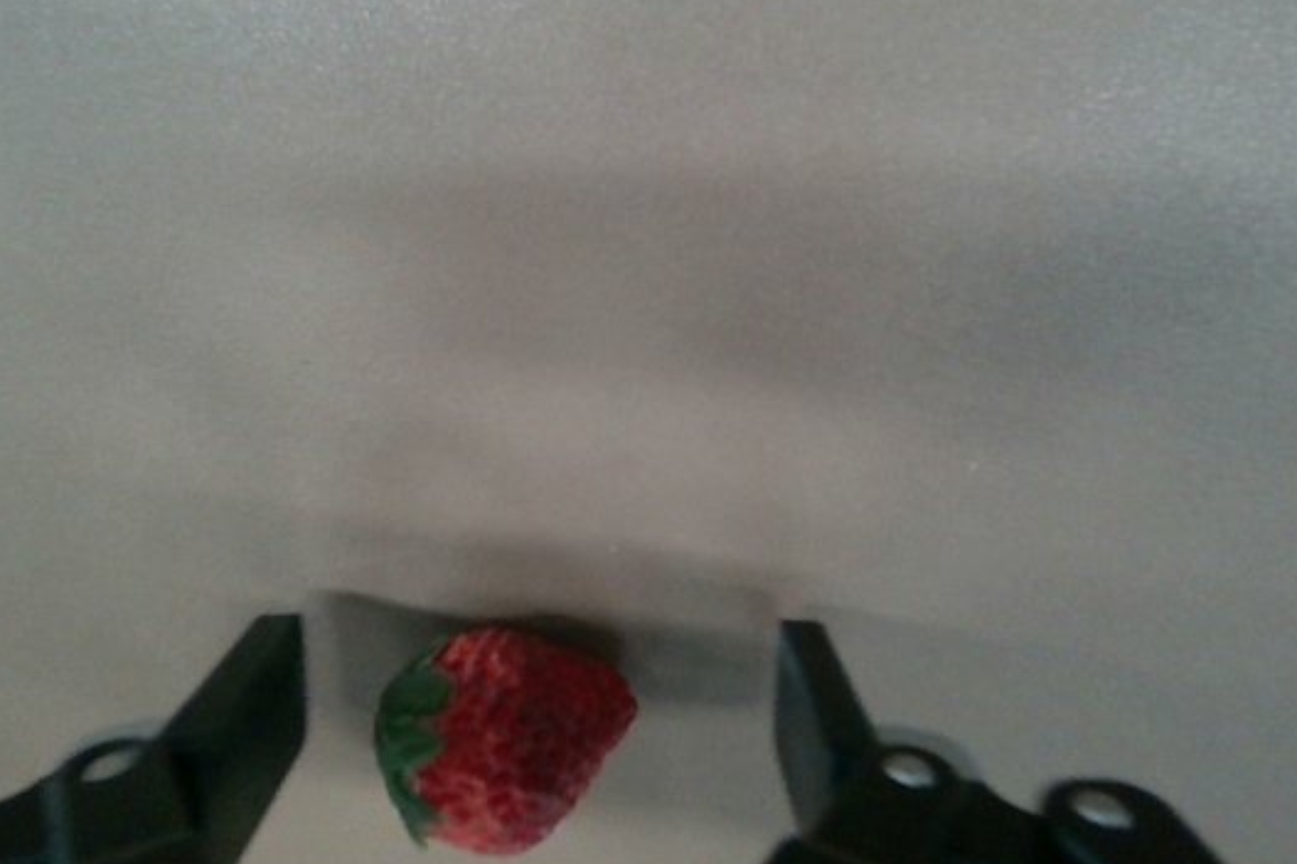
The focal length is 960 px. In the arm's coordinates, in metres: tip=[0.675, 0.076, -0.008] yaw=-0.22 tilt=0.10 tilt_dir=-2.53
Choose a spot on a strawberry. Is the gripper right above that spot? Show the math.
Strawberry: at (498, 727)
Spot straight below the gripper: (548, 653)
Gap right in the image: about -0.004 m
Gap up in the image: about 0.004 m
Image right, in the arm's axes = (cos(yaw), sin(yaw)) = (cos(-0.22), sin(-0.22)) = (0.976, -0.218)
Image up, in the arm's axes = (-sin(yaw), cos(yaw)) = (0.218, 0.976)
Move = gap right * image right + gap up * image up = -0.004 * (0.976, -0.218) + 0.004 * (0.218, 0.976) = (-0.003, 0.005) m
Target = tip + move = (0.675, 0.076) + (-0.003, 0.005) = (0.672, 0.081) m
Length of the move = sqrt((-0.003)^2 + 0.005^2) = 0.006 m
Lined up (within 0.02 m)? 0.006 < 0.02, so yes
